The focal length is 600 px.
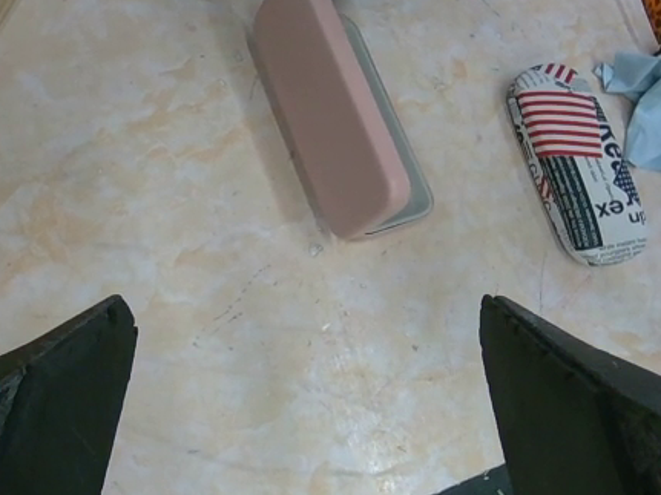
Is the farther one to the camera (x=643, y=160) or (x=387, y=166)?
(x=643, y=160)

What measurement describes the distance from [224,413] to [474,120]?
0.929 ft

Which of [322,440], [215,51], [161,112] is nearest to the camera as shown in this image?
[322,440]

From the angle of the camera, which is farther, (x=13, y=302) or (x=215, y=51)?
(x=215, y=51)

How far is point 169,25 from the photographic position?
40.0 cm

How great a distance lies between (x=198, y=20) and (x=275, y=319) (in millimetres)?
214

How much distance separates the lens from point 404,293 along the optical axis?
1.306 feet

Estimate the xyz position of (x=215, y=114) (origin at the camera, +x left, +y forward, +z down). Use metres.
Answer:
(0.076, 0.392, -0.088)

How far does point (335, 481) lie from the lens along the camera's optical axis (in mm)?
349

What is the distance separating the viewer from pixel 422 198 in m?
0.422

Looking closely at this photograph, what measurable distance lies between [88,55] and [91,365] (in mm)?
314

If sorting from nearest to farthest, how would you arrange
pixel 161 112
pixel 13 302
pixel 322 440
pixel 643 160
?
pixel 13 302 → pixel 322 440 → pixel 161 112 → pixel 643 160

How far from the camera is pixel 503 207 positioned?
0.445m

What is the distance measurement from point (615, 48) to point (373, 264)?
32.4 centimetres

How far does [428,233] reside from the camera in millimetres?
418

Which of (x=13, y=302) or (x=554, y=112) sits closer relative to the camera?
(x=13, y=302)

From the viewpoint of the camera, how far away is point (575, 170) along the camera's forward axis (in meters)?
0.433

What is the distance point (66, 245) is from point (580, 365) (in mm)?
306

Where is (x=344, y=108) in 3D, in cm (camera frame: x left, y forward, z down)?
(-0.7, 33.5, -7.8)

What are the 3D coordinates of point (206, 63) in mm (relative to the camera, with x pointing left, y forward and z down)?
(84, 400, -125)

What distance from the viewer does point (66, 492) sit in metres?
0.108

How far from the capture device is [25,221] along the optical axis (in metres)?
0.333

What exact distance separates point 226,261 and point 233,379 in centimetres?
7.1
